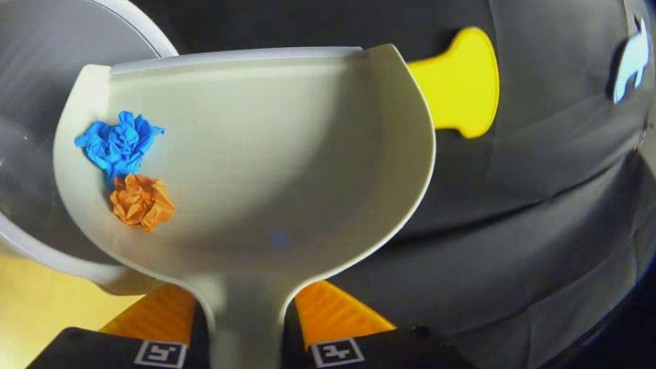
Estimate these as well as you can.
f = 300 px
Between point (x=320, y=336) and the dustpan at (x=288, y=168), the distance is 9.6 centimeters.
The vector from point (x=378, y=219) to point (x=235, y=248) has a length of 7.2 centimeters.
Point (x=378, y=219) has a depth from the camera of 14.2 centimeters.
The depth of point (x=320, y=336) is 8.9 centimeters.
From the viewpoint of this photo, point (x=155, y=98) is 14.4 centimeters away.
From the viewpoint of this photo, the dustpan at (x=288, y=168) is 15.3 centimeters away.
